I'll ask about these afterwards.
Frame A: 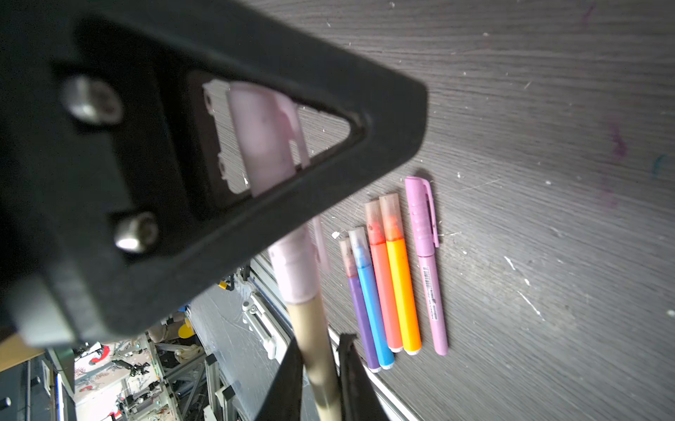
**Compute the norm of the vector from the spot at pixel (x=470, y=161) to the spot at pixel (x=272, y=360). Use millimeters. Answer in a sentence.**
That's roughly 442 millimeters.

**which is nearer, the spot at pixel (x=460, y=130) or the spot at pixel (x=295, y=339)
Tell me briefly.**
Should be the spot at pixel (x=295, y=339).

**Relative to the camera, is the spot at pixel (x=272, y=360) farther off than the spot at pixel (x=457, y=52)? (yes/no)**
Yes

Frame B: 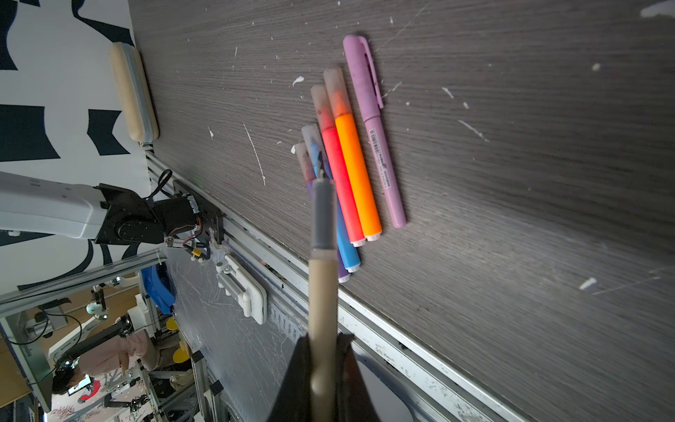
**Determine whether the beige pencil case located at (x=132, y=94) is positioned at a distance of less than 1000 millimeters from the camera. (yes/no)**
Yes

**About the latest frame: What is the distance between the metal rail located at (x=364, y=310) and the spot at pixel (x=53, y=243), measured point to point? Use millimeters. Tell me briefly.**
Looks like 751 millimeters.

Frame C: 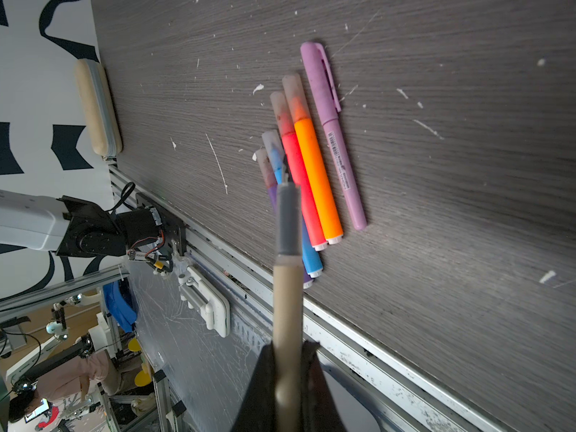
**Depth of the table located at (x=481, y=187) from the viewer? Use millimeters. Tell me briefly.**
About 137 millimeters.

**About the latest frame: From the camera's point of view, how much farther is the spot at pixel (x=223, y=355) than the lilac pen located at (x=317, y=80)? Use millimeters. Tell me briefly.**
About 217 millimeters.

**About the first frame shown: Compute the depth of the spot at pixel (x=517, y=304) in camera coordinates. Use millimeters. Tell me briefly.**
Roughly 153 millimeters from the viewpoint.

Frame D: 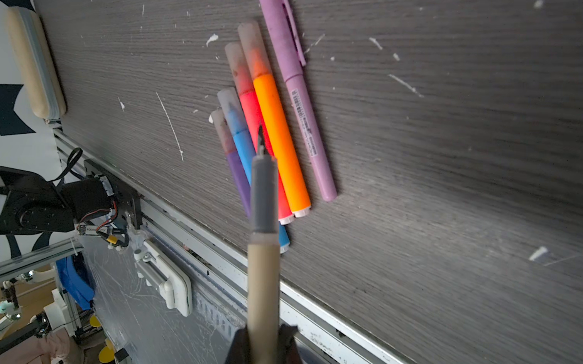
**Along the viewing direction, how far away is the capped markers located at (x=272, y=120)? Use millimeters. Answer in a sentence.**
It's 183 millimeters away.

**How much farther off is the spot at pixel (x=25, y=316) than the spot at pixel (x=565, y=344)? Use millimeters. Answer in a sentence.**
That's about 787 millimeters.

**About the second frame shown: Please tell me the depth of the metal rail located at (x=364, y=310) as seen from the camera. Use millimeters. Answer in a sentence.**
That's 232 millimeters.

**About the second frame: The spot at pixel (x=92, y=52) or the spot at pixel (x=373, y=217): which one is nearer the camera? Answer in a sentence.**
The spot at pixel (x=373, y=217) is closer.

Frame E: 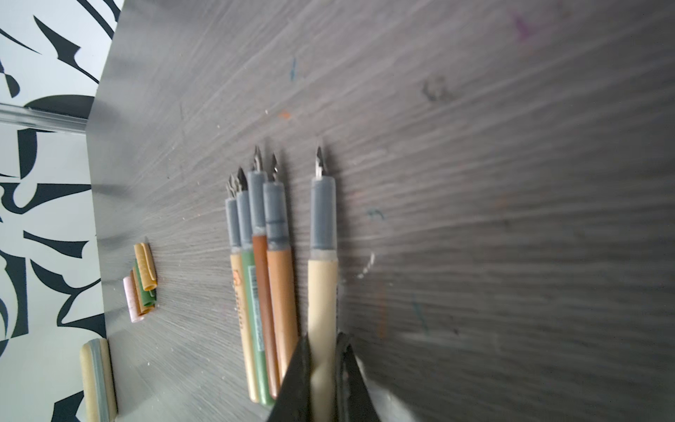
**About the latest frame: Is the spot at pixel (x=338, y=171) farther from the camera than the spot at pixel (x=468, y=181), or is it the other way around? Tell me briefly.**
Farther: the spot at pixel (x=338, y=171)

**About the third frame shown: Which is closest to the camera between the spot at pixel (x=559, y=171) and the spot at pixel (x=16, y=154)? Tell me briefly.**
The spot at pixel (x=559, y=171), it seems.

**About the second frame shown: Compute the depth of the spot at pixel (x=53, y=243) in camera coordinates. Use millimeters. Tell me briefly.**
Roughly 557 millimeters.

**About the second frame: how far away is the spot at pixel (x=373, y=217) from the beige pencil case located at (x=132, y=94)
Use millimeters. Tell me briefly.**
565 millimeters

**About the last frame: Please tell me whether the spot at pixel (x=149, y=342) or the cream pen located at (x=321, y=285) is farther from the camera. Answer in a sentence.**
The spot at pixel (x=149, y=342), it's more distant.

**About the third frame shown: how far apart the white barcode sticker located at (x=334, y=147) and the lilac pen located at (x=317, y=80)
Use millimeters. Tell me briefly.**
Straight line: 47 millimeters.

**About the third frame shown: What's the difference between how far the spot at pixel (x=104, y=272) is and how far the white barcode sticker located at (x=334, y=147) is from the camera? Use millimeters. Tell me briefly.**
Around 534 millimeters deeper.

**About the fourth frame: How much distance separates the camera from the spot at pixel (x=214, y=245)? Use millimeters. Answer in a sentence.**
It's about 285 millimeters away.

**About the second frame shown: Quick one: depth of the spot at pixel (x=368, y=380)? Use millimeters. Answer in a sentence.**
It's roughly 228 millimeters from the lens.

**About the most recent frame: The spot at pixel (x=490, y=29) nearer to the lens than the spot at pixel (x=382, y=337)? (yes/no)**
Yes

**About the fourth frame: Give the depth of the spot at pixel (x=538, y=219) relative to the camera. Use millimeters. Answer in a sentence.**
The depth is 130 millimeters.

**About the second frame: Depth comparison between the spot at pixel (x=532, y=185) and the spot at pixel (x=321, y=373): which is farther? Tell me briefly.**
The spot at pixel (x=532, y=185), I'd say.

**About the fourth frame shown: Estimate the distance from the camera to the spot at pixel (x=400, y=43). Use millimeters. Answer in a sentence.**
It's about 144 millimeters away.

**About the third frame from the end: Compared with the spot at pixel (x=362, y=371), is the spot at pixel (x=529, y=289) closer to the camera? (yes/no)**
Yes

